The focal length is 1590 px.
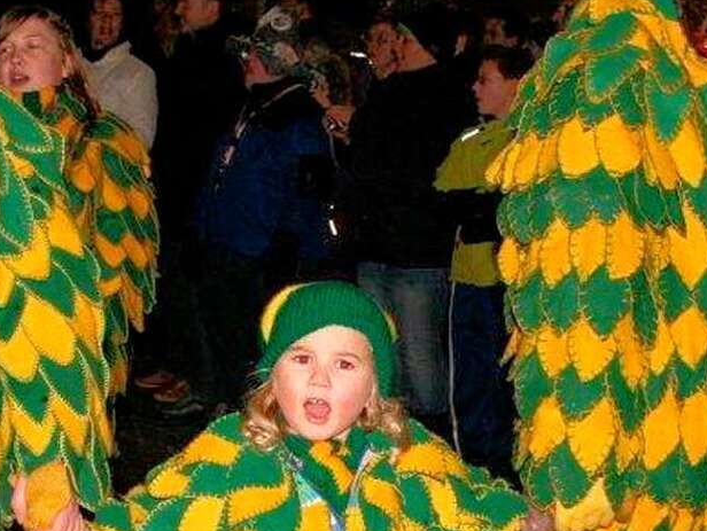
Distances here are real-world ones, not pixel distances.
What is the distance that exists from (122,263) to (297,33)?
261 cm

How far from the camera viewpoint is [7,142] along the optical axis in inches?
108

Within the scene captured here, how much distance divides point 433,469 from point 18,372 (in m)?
0.90

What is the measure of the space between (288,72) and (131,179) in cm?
214

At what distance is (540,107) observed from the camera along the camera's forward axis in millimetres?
3514

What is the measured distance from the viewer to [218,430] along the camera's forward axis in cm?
315

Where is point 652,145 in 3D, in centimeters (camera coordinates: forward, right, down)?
(338, 63, -25)

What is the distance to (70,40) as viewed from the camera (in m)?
4.52

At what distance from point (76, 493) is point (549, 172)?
124 cm

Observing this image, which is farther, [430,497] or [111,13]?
[111,13]

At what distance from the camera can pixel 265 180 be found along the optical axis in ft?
22.7

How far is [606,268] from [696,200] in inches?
12.2

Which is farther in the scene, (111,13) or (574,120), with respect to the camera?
(111,13)

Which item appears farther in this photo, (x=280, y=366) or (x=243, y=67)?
(x=243, y=67)

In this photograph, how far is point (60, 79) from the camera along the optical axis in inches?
179

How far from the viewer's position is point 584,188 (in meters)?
3.30

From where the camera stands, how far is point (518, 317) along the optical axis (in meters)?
3.40

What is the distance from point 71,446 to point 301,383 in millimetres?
549

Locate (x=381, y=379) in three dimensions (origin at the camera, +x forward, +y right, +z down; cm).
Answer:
(327, 6, 23)

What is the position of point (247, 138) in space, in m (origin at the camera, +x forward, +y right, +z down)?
(6.96, -0.47, -0.56)

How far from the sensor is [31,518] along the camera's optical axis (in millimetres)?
2726
